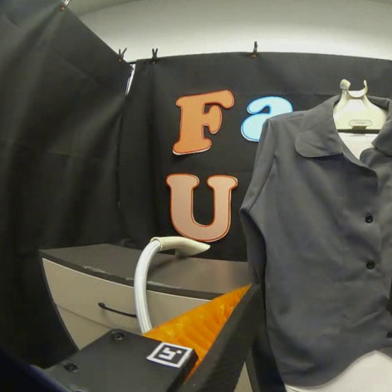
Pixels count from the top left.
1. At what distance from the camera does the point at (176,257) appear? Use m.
0.811
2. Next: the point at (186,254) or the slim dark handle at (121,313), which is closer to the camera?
slim dark handle at (121,313)
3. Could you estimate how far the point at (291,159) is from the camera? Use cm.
48.9
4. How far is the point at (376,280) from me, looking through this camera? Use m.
0.380
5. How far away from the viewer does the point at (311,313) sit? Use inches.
16.3
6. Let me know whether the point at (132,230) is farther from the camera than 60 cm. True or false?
True.
